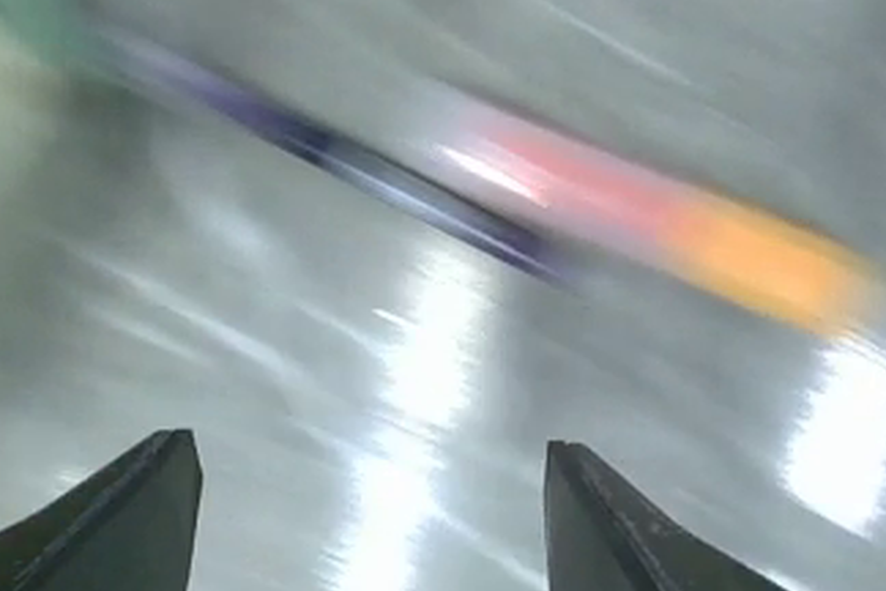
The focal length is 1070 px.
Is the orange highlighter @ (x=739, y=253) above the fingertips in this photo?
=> Yes.
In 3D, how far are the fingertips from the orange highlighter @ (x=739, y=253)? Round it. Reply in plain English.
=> Straight-line range from the fingertips to the orange highlighter @ (x=739, y=253): 0.15 m.
